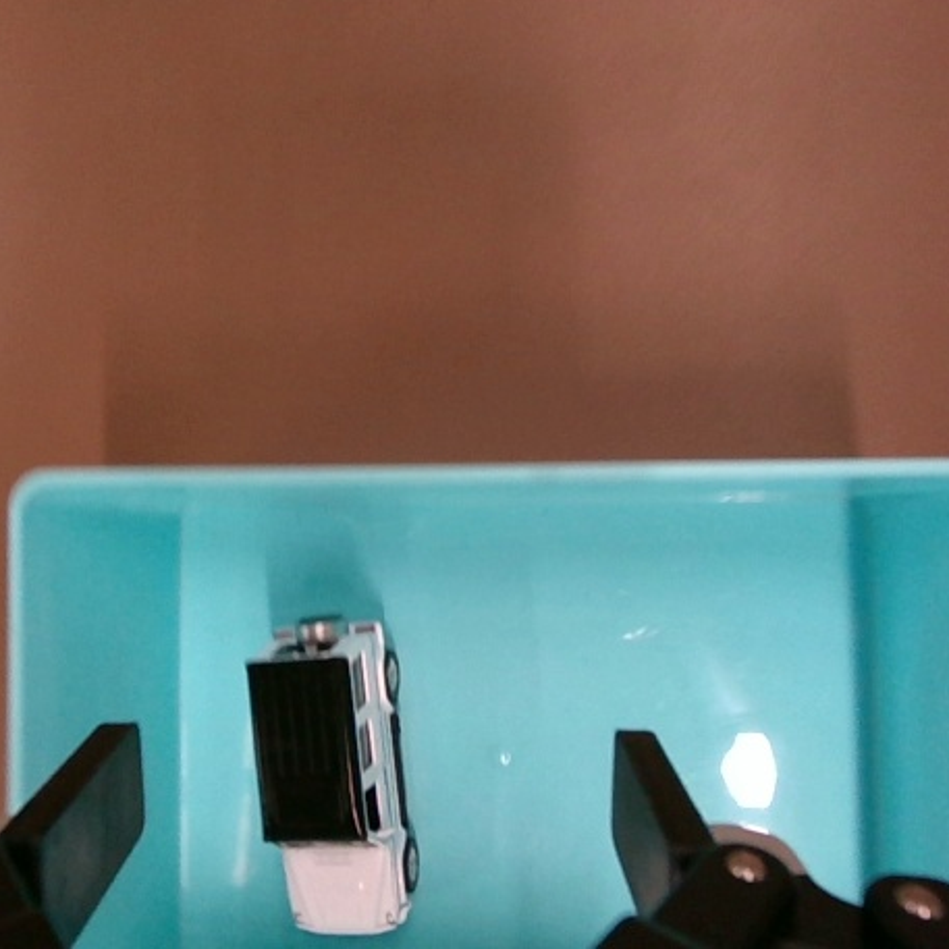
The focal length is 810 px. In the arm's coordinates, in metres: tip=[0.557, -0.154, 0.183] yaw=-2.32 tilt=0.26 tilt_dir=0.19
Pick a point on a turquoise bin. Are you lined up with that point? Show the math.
Turquoise bin: pixel (817, 628)
Going straight down, the gripper lands at: (500, 607)
Gap right in the image ≈ 0.128 m
Gap up in the image ≈ -0.007 m
Image right, in the arm's axes = (cos(yaw), sin(yaw)) = (cos(-2.32), sin(-2.32)) = (-0.681, -0.732)
Image up, in the arm's axes = (-sin(yaw), cos(yaw)) = (0.732, -0.681)
Move = gap right × image right + gap up × image up = 0.128 × (-0.681, -0.732) + (-0.007) × (0.732, -0.681) = (-0.092, -0.089) m
New position = tip + move = (0.557, -0.154) + (-0.092, -0.089) = (0.465, -0.243) m
Distance to move = √((-0.092)² + (-0.089)²) = 0.128 m
Lined up (within 0.02 m)? 0.128 ≥ 0.02, so no
